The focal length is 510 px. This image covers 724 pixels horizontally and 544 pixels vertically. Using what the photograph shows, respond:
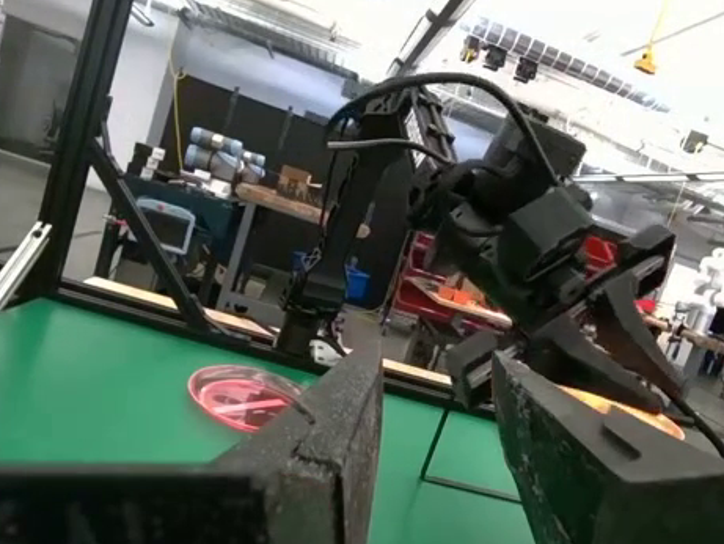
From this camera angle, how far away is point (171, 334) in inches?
28.49

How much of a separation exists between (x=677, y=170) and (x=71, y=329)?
5159 mm

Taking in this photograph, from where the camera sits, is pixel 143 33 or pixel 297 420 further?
pixel 143 33

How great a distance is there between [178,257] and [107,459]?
2320 millimetres

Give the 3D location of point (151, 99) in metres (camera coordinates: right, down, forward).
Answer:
(-1.900, -1.555, 4.633)

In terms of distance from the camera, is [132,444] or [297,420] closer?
[297,420]

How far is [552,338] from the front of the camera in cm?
31.3

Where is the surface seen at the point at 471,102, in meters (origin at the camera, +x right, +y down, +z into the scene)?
(1.048, -1.604, 4.776)

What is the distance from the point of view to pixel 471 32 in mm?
4092

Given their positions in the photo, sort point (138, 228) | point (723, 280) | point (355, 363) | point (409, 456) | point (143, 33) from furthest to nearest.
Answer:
point (143, 33) → point (723, 280) → point (138, 228) → point (409, 456) → point (355, 363)

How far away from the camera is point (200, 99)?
3981mm

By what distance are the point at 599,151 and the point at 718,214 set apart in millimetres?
1370

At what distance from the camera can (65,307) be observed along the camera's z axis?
0.69 m

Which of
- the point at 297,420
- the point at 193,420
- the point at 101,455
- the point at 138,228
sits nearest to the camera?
the point at 297,420

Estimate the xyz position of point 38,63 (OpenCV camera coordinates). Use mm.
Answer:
(-2879, -1853, 4578)

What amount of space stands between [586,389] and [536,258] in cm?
8.5

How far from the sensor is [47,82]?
4.60m

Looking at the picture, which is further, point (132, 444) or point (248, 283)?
point (248, 283)

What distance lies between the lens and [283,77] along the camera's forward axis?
16.175 feet

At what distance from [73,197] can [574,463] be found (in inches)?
29.96

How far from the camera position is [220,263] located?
9.772ft

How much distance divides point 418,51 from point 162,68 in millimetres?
2466

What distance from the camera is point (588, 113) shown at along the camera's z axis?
4.48 meters
